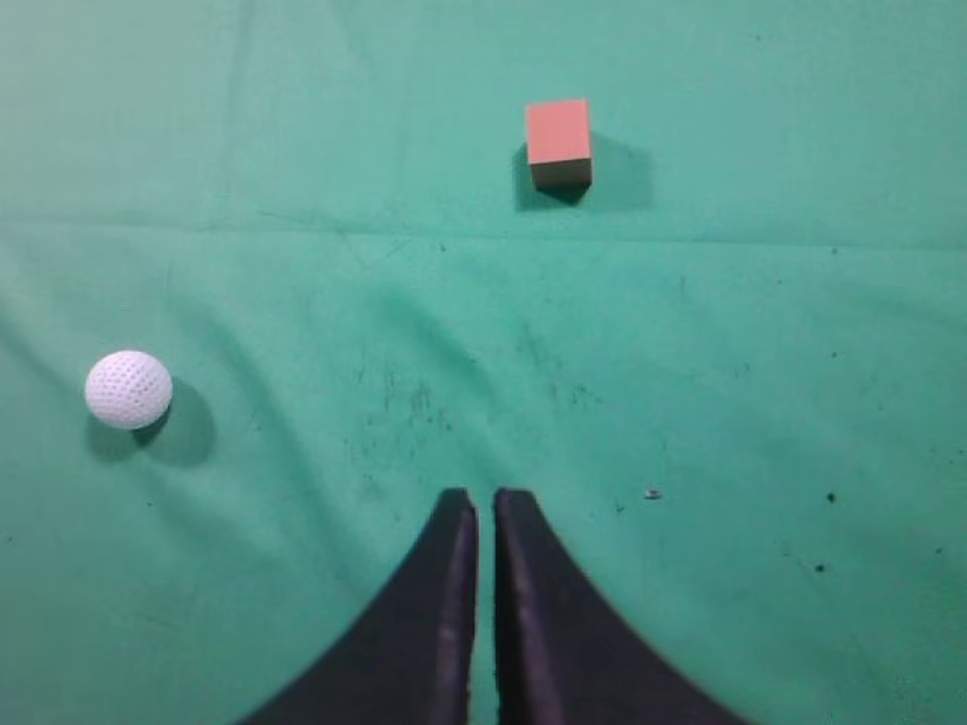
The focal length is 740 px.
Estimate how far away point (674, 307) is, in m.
0.372
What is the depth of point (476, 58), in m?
0.425
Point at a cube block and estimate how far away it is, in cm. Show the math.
Location: (559, 127)
Edges: (556, 102), (561, 187)
Size in pixels = sqrt((561 - 556)^2 + (187 - 102)^2) = 85 px
Physical size: about 4.3 cm
Depth = focal length * physical size / size in pixels = 740 * 4.3 / 85 = 37.4 cm
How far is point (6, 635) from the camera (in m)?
0.398
